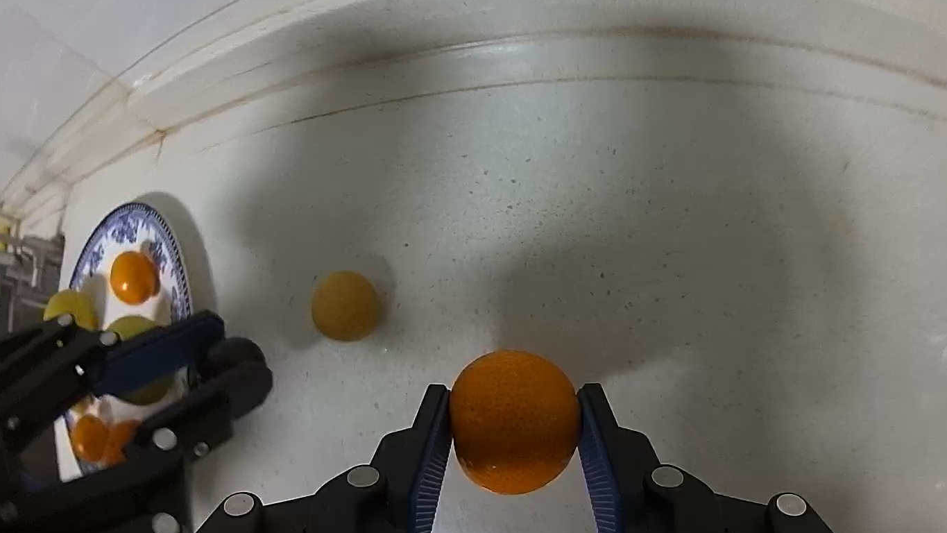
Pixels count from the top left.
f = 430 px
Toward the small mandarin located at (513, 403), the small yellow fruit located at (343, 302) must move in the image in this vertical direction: down.
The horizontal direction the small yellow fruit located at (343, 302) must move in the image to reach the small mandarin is right.
